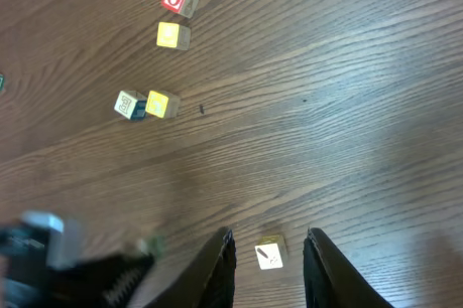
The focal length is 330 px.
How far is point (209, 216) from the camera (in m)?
0.45
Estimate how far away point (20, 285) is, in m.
0.24
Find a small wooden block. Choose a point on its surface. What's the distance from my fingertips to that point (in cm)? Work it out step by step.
Where the fingertips would meet: pixel (266, 245), depth: about 9.5 cm
Small wooden block: pixel (163, 102), depth: about 42.5 cm
Ahead = object depth - fingertip depth = 42.5 - 9.5 = 33.0 cm
Right of the fingertips: about -13.4 cm
Down from the fingertips: about -6.5 cm
Distance = sqrt(ahead^2 + right^2 + down^2) = sqrt(33.0^2 + (-13.4)^2 + (-6.5)^2) = 36.2 cm
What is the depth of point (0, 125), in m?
0.57
